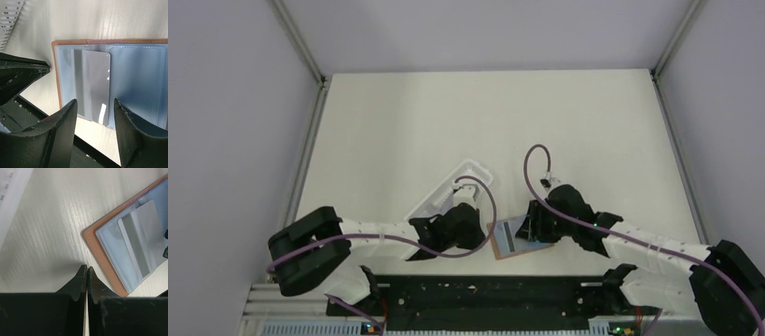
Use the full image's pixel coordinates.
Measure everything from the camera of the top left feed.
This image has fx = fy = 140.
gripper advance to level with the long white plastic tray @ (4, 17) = 11.3 centimetres
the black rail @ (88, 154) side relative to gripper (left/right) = Left
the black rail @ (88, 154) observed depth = 22.1 centimetres
